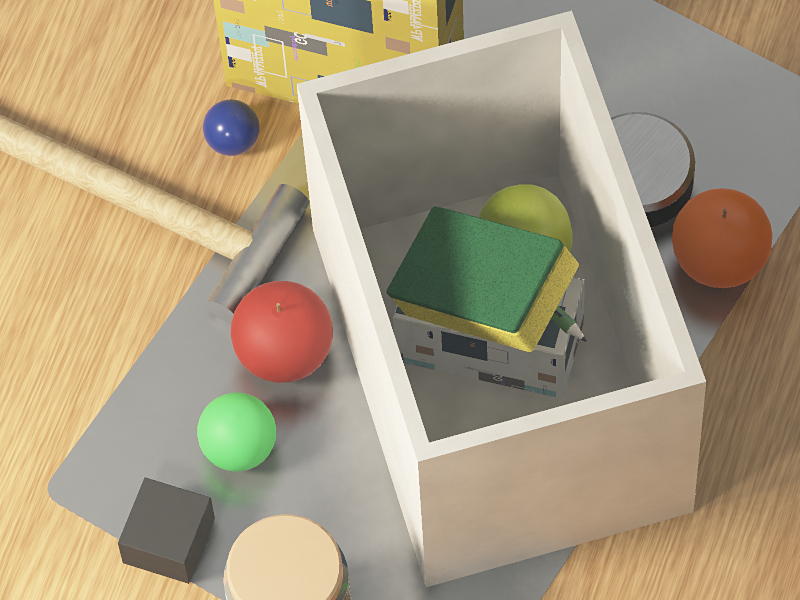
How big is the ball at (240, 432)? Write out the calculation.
True span ≈ 5.6 cm
Opposite edges: (197, 432), (275, 432)
Span in pixels = 275 - 197 = 78 px
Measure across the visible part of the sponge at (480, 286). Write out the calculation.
True span ≈ 8.0 cm
Opposite edges: (466, 333), (499, 223)
Span in pixels = √((499 - 466)² + (333 - 223)²) = 115 px
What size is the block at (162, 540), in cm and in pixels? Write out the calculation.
True span ≈ 6.3 cm
Opposite edges: (153, 572), (179, 488)
Span in pixels = √((179 - 153)² + (572 - 488)²) = 88 px
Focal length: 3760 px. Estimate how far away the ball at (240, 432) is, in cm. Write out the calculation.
Distance from the camera = focal length · true span / span in pixels = 3760 · 5.6 / 78 = 269.9 cm
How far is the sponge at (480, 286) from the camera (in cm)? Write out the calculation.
Distance from the camera = focal length · true span / span in pixels = 3760 · 8.0 / 115 = 261.6 cm
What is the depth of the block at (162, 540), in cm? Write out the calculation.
Distance from the camera = focal length · true span / span in pixels = 3760 · 6.3 / 88 = 269.2 cm
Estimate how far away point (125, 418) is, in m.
2.746
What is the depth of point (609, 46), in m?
2.873
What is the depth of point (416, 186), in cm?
277.2
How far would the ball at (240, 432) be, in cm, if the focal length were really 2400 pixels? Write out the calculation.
Distance from the camera = focal length · true span / span in pixels = 2400 · 5.6 / 78 = 172.3 cm
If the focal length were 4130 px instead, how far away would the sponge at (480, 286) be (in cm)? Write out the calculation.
Distance from the camera = focal length · true span / span in pixels = 4130 · 8.0 / 115 = 287.3 cm
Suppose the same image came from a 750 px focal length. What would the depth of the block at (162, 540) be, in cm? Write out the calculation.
Distance from the camera = focal length · true span / span in pixels = 750 · 6.3 / 88 = 53.7 cm
